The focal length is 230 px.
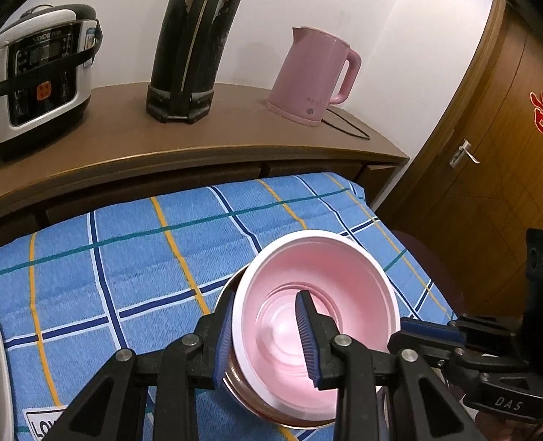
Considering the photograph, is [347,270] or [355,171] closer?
[347,270]

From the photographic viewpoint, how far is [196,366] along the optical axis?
0.210 feet

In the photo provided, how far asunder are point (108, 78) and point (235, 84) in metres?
0.373

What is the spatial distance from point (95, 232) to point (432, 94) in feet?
3.349

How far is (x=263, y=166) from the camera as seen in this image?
0.368 metres

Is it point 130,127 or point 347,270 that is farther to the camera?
point 130,127

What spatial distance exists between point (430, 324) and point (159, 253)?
0.768 ft

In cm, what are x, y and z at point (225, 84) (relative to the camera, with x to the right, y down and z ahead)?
(-12.9, -39.9, 57.0)

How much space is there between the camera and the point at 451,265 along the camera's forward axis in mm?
809

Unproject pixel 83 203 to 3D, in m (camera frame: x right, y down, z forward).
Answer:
(-0.223, -0.026, 0.202)

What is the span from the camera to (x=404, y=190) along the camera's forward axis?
0.809 m

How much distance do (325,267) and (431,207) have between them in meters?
1.011

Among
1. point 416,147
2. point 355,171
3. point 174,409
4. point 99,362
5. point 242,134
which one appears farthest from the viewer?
point 416,147

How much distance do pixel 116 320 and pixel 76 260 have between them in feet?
0.249

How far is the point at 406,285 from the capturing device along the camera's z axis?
29.1cm

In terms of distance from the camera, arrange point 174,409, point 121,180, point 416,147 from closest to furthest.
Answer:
point 174,409
point 121,180
point 416,147

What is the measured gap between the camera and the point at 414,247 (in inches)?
25.67

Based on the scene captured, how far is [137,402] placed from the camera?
0.159ft

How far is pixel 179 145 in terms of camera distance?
0.842 ft

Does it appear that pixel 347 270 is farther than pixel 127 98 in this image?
No

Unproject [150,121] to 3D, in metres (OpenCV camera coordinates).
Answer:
(-0.180, -0.153, 0.284)

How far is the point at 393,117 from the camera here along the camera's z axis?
0.773 metres

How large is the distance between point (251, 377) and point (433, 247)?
1111mm
